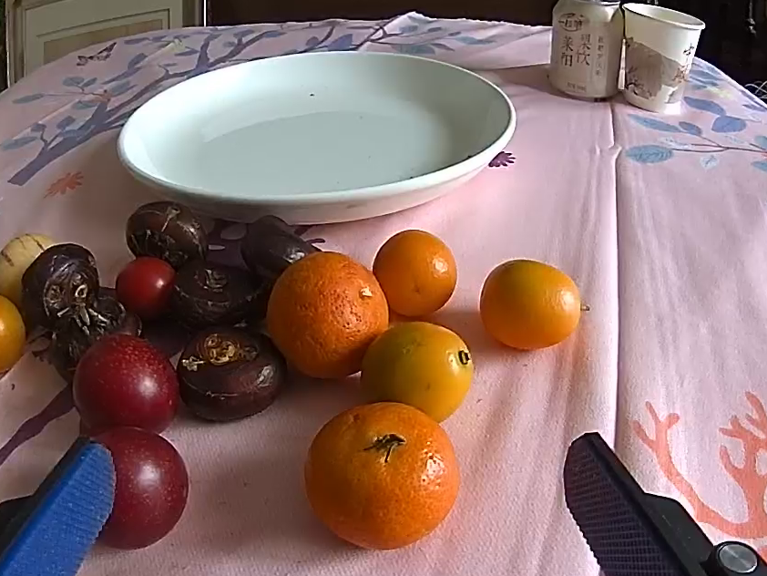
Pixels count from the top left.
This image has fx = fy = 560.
**Question:** Any idea how wide the large orange at (381, 474) is? Round it.
**Answer:** Around 4 cm, I'd say.

**Question:** Where along the depth axis is the large orange at (381, 474), counting from the camera? Round it.
**Answer:** Roughly 14 cm.

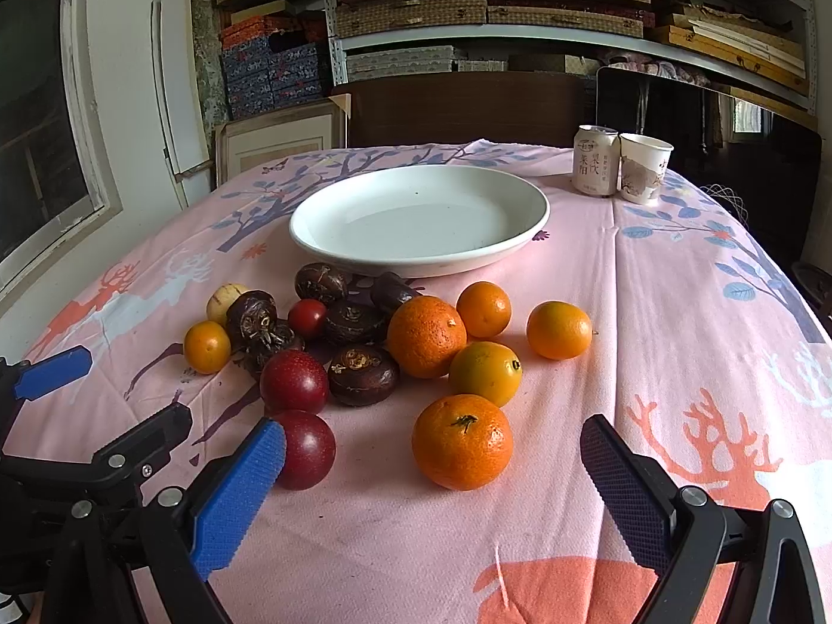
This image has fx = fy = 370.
**Question:** Where along the depth axis is the large orange at (460, 436), counting from the camera? Round it.
**Answer:** Roughly 14 cm.

